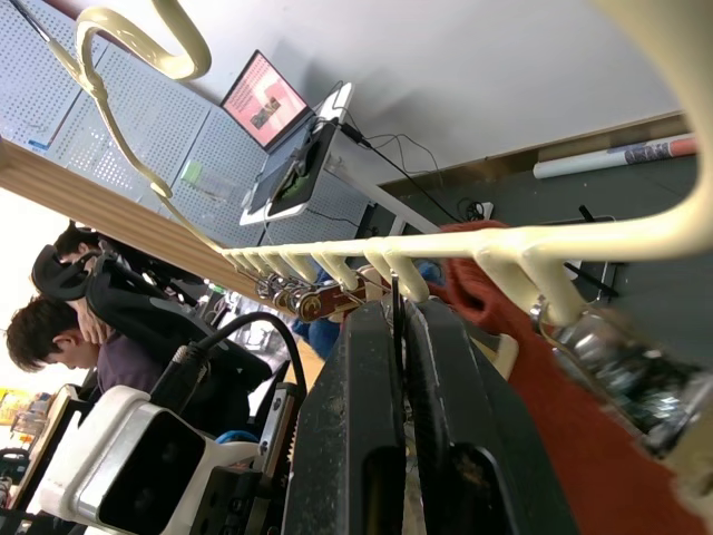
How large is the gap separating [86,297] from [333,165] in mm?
787

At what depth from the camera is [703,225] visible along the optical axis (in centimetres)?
6.8

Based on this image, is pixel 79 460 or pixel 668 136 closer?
pixel 79 460

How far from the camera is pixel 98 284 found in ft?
4.06

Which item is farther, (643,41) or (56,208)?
(56,208)

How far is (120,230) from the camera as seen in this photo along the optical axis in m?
0.48

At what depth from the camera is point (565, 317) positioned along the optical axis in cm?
8.4

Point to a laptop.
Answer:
(267, 100)

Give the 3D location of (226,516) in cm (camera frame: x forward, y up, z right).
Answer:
(17.1, -10.0, -5.1)

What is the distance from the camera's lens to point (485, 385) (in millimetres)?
69

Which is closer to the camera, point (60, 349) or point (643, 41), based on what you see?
point (643, 41)

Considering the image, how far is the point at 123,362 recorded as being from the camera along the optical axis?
1234 mm

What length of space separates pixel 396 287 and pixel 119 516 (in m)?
0.14

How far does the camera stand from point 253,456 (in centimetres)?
20.5

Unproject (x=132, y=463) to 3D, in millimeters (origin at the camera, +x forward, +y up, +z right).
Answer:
(159, -73, -83)

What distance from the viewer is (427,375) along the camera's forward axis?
7.1 cm

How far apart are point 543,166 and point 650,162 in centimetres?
28.6
